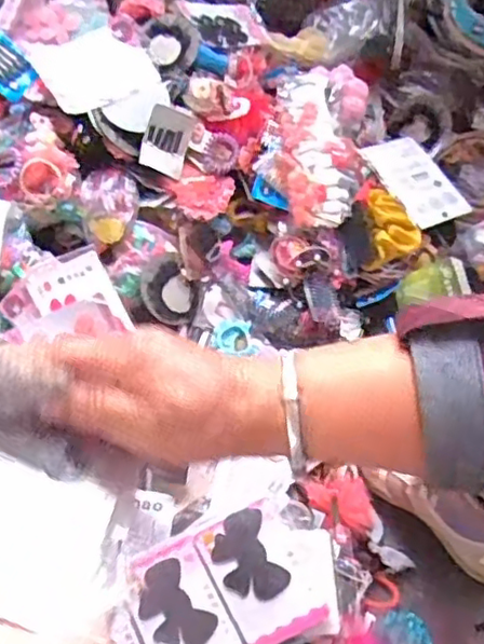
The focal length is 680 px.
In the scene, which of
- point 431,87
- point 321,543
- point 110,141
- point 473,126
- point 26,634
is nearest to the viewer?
point 26,634

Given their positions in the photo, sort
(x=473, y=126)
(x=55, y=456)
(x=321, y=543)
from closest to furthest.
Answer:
(x=55, y=456) < (x=321, y=543) < (x=473, y=126)

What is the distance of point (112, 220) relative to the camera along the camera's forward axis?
0.87m

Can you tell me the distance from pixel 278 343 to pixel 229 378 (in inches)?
22.39

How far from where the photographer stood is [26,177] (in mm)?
860

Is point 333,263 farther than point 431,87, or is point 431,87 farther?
point 431,87

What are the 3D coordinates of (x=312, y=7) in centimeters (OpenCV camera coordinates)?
(12.0, -54.1, 119.6)

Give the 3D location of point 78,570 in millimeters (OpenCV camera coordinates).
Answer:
(-69, 104, 282)

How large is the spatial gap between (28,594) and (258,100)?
2.723 feet

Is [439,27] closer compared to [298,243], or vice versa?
[298,243]

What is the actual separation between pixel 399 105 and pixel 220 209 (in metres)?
0.37

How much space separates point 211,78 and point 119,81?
0.450ft

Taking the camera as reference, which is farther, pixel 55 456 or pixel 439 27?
pixel 439 27

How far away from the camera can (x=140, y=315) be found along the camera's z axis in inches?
34.42

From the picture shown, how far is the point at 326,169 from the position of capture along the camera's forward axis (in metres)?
0.90

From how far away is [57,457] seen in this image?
31.0 cm

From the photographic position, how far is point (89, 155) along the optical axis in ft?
2.94

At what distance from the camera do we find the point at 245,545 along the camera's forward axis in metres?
0.67

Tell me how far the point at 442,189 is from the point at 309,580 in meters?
0.55

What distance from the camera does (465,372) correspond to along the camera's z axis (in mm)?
305

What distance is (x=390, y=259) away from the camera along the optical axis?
2.908ft

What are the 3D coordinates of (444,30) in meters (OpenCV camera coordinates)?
(0.298, -0.430, 1.036)

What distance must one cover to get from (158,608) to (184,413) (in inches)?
17.74
